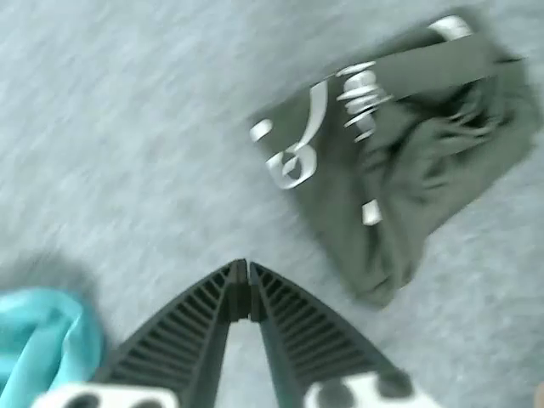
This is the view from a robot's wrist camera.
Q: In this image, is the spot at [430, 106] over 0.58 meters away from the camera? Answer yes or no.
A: no
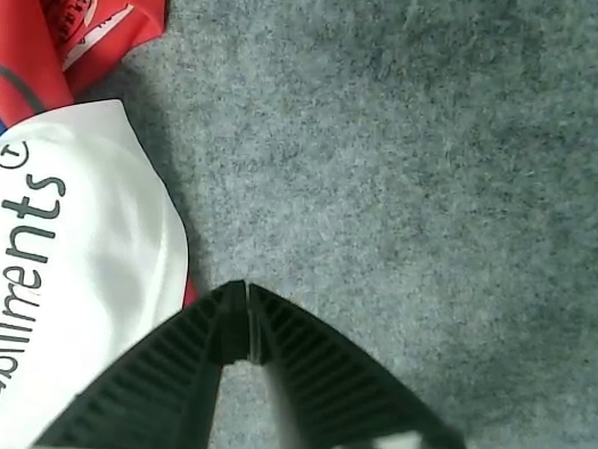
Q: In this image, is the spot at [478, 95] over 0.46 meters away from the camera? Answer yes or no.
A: no
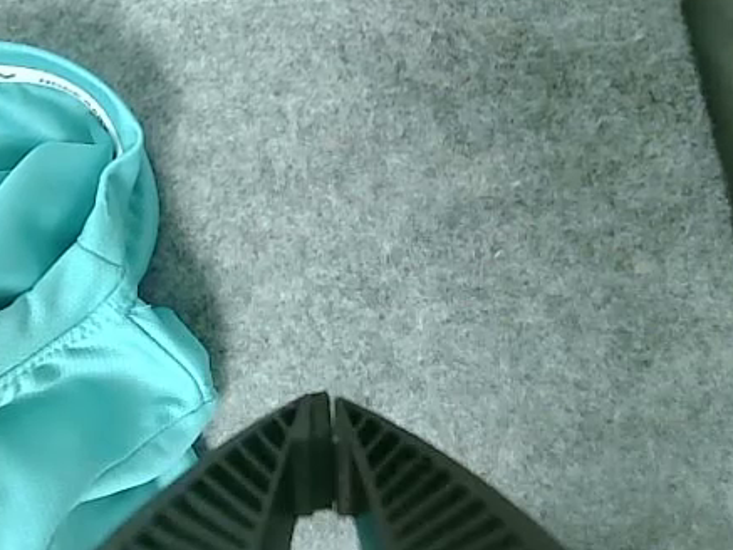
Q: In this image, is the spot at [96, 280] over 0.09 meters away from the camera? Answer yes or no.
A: yes
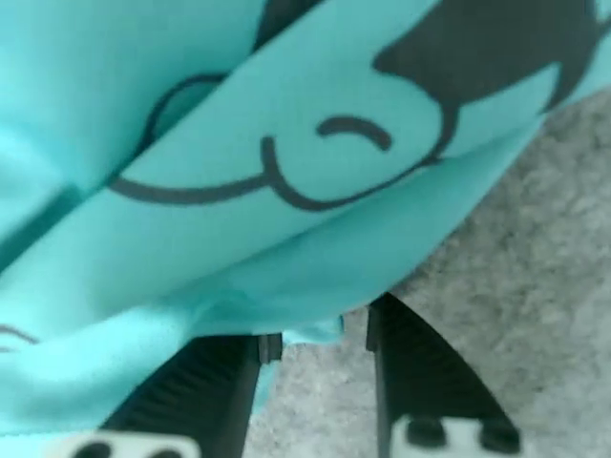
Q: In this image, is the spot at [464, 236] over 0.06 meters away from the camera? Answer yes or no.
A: yes
